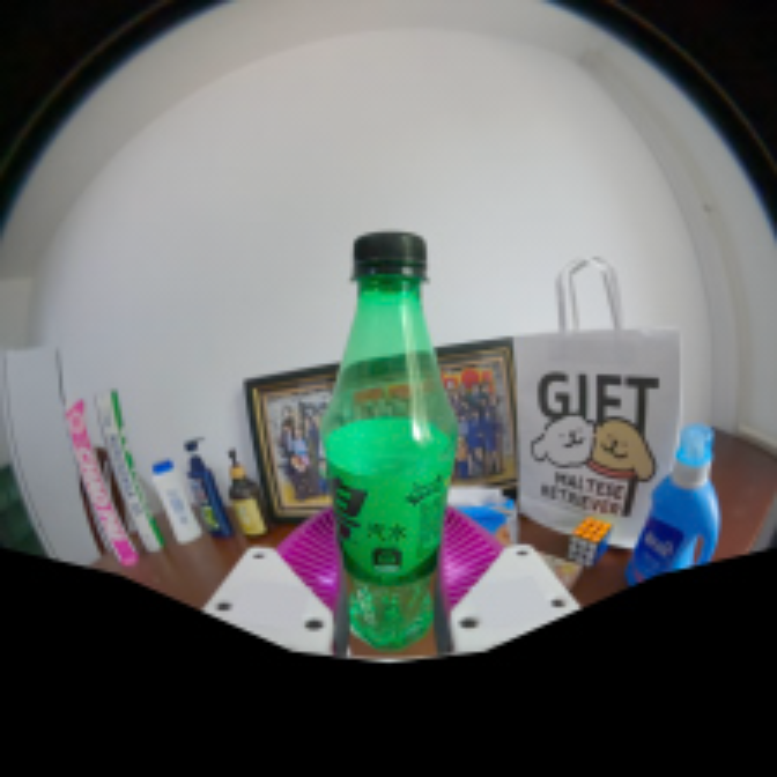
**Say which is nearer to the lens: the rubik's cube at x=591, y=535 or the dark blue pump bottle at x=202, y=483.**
the rubik's cube

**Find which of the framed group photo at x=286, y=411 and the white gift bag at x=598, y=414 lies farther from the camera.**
the framed group photo

